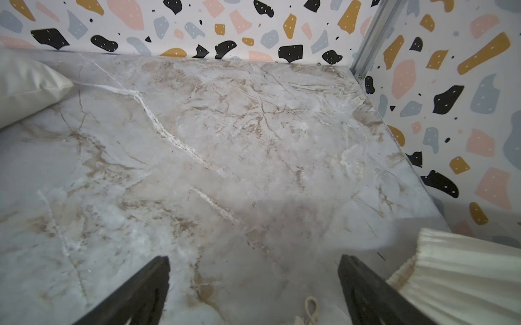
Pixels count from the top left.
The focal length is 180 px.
<question>how much left or right till im lined up with the drawstring at (310, 306)</question>
<answer>Right 0.046 m.</answer>
<question>In the wrist image, what vertical offset does the drawstring at (310, 306) have from the end effector's pointing axis?</question>
<answer>Down 0.087 m.</answer>
<question>How far in the gripper's pointing direction does the drawstring at (310, 306) lie beyond the fingertips?</question>
<answer>About 0.026 m.</answer>
